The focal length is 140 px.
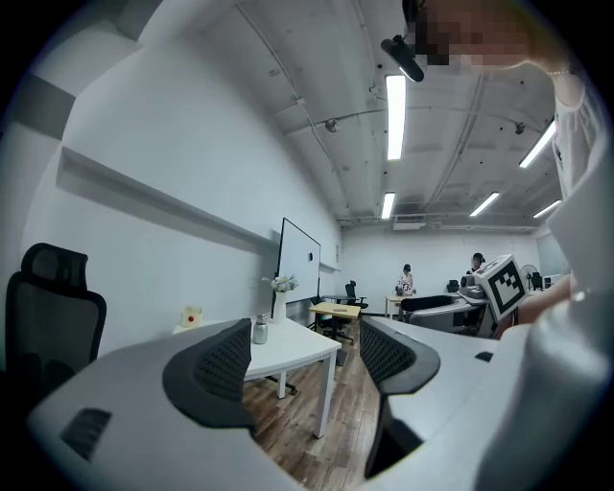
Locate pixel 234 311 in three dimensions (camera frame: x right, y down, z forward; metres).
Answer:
(-0.690, 0.625, 1.238)

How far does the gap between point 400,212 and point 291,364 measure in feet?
17.97

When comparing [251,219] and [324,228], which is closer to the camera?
[251,219]

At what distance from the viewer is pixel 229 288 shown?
1.22 meters

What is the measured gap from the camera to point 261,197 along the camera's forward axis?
4.765 feet

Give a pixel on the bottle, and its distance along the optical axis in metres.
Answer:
[258, 328], 0.643 metres

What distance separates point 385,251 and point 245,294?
496.4 cm

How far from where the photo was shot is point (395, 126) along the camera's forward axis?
4.404ft

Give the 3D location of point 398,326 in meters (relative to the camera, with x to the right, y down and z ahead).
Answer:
(0.050, 0.044, 0.065)

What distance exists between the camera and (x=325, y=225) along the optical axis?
367.6 centimetres

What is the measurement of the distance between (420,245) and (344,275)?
3.00 metres

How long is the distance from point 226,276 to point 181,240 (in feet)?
1.66

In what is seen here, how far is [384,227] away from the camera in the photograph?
5124 mm

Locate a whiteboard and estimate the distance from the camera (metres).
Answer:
[300,258], 1.887 metres

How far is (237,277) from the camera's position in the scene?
1308mm

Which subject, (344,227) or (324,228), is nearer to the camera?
(324,228)

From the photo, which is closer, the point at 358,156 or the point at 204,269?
the point at 204,269

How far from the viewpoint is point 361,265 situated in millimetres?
5117

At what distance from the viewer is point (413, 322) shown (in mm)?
162
